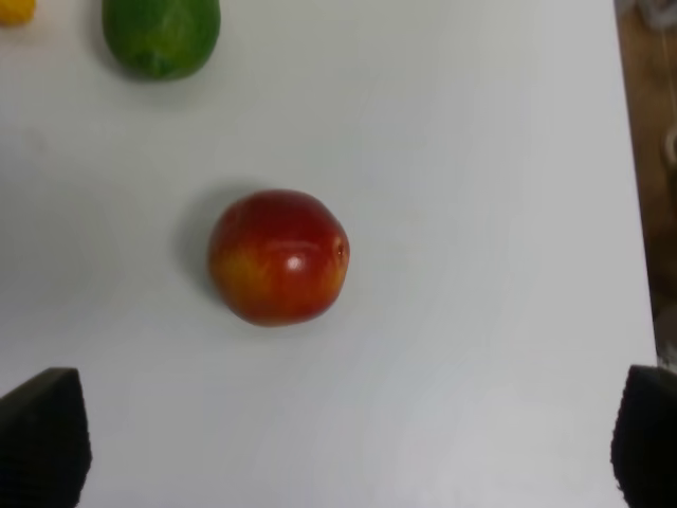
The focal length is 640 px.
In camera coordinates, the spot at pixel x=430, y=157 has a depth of 42.7 cm.
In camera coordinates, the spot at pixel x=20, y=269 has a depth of 37.8 cm.
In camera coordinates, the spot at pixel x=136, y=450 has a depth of 37.2 cm.
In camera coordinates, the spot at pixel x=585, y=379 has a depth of 41.9 cm.
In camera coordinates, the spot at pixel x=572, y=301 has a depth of 42.6 cm.
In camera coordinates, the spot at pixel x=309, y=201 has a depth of 35.0 cm.
